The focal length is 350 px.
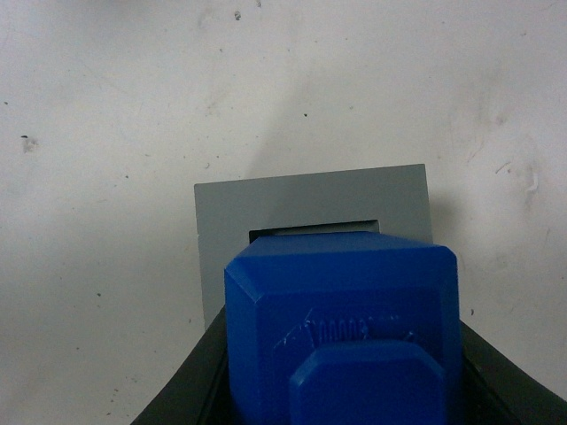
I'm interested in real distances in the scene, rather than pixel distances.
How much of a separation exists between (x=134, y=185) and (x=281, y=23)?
137mm

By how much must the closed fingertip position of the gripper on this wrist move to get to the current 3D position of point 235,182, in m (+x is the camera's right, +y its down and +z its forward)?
(-0.027, -0.036, 0.041)

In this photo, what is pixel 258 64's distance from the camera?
219 millimetres

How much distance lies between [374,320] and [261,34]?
208 millimetres

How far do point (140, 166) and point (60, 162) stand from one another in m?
0.05

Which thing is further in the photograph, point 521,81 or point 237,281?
point 521,81

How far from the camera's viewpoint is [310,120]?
0.22 metres

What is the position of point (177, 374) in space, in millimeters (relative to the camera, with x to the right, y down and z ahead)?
(-21, 31, 68)

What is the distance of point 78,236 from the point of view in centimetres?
21.4

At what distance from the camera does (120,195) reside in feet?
0.70

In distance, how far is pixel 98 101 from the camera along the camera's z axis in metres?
0.22

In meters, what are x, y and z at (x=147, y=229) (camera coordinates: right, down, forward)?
(-0.083, 0.008, 0.214)

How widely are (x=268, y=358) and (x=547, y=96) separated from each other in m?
0.25

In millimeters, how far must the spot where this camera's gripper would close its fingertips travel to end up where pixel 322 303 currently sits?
38

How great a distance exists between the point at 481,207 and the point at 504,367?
0.17 meters

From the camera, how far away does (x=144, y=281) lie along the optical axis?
21.3 centimetres

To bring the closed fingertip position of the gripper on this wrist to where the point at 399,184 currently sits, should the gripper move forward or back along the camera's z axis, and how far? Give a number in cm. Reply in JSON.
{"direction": "forward", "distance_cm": 4.1}

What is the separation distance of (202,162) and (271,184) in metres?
0.09

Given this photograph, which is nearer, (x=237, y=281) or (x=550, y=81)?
(x=237, y=281)

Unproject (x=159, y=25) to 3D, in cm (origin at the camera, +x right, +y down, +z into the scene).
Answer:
(-7.8, -12.1, 22.0)

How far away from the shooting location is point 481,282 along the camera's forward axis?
0.21 m

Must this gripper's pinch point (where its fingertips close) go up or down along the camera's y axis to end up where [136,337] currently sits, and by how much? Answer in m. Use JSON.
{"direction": "down", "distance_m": 0.051}

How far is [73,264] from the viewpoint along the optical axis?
0.699 feet

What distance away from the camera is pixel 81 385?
0.690 ft

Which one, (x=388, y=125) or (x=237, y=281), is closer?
(x=237, y=281)
